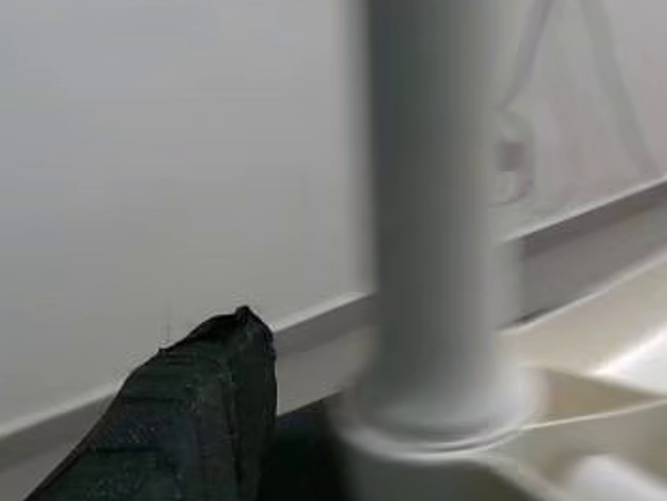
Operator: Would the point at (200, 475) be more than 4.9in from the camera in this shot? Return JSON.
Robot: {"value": false}
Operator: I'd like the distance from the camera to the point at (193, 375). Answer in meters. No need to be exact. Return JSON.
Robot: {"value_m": 0.08}
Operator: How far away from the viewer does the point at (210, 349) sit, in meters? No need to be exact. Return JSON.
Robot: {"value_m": 0.09}
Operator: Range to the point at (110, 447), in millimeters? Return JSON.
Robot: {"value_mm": 73}
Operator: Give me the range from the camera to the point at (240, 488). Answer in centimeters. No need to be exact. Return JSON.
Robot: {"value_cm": 9}
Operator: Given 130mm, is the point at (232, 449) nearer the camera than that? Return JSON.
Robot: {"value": true}
